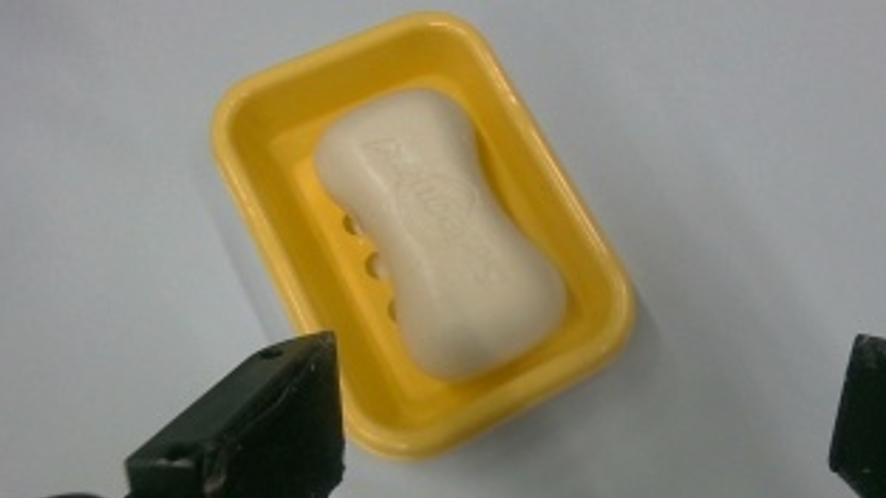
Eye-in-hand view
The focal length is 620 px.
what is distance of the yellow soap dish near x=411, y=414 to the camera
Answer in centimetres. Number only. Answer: 18.4
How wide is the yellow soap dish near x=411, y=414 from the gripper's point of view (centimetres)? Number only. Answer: 9.2
